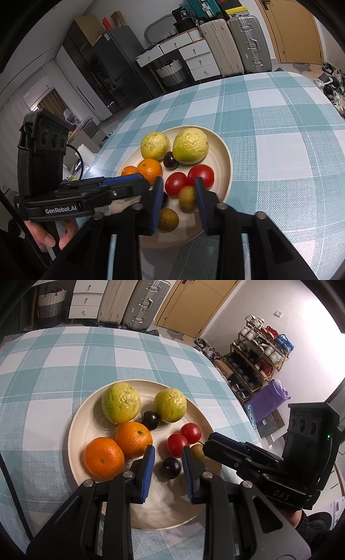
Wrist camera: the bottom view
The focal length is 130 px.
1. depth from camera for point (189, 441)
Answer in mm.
That's 196mm.
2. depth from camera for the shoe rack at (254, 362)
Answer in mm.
That's 1373mm.
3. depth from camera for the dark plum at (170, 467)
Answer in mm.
That's 152mm.
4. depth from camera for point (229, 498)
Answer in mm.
That's 65mm.
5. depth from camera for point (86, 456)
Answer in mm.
That's 111mm.
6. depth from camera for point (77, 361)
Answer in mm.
That's 207mm.
